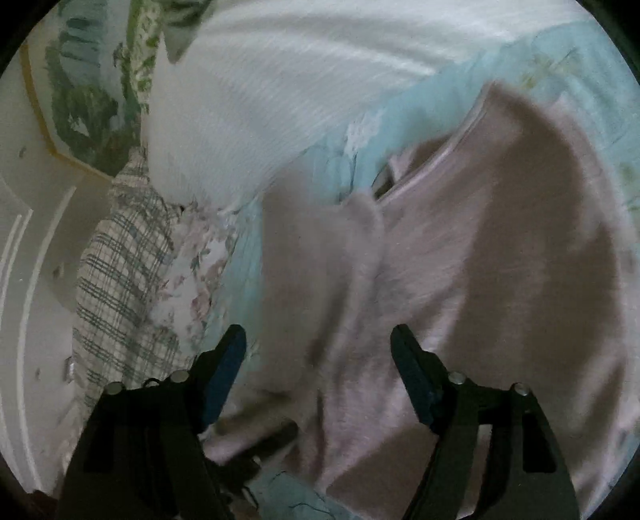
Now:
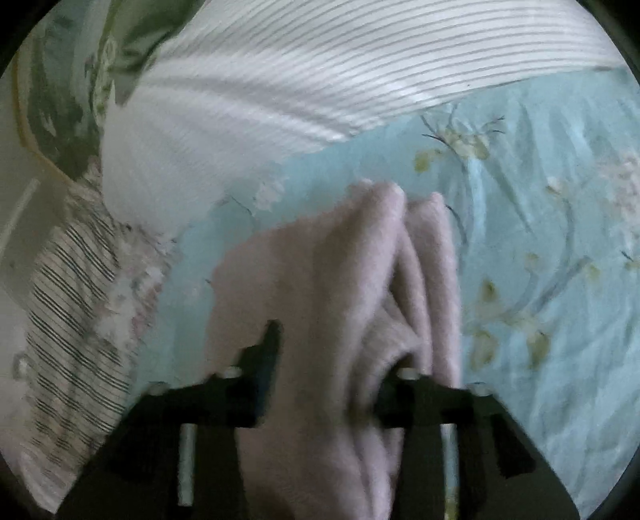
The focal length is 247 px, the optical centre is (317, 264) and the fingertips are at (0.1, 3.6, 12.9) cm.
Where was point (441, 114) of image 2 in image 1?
[524, 46]
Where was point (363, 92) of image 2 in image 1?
[450, 26]
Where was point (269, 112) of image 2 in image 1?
[355, 48]
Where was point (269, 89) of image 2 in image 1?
[356, 23]
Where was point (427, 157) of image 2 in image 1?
[532, 75]
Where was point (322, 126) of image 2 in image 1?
[412, 60]
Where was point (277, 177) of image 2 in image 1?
[370, 114]
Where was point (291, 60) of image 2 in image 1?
out of view
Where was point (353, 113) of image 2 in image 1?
[442, 47]
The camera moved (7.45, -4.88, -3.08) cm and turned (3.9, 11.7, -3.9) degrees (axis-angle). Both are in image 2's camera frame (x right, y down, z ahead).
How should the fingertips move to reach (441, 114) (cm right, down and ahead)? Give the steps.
Match in image 1: (524, 46)
Lens distortion: too large to triangulate
Estimated depth ≈ 17.3 cm
Right of the camera ≈ 11.2 cm
Down from the camera ≈ -13.6 cm
Offset = (right, down, depth) - fingertips = (11.2, -13.6, 17.3) - (0.1, 3.6, 12.9) = (11.1, -17.2, 4.4) cm
Between the fingers? no
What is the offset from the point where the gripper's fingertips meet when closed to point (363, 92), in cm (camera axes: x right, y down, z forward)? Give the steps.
Match in image 1: (450, 26)
Lens distortion: too large to triangulate
Estimated depth ≈ 20.5 cm
Right of the camera ≈ 4.7 cm
Down from the camera ≈ -17.6 cm
Offset = (right, down, depth) - fingertips = (4.7, -17.6, 20.5) - (0.1, 3.6, 12.9) = (4.6, -21.2, 7.6) cm
Between the fingers? no
